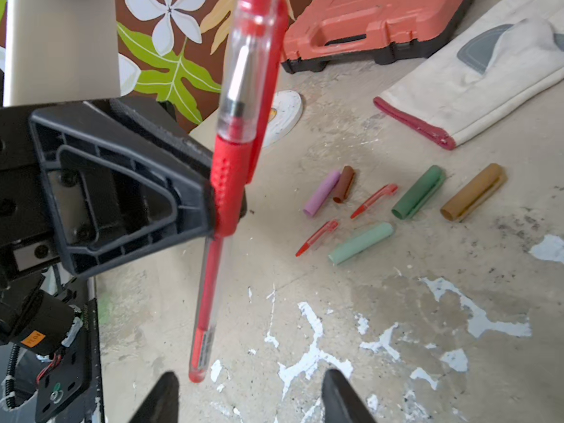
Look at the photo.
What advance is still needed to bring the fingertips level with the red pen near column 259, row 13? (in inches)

About 0.7 inches along the axis.

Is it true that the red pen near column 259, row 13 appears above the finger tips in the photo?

Yes.

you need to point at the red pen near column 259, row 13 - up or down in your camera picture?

Up, in its own frame.

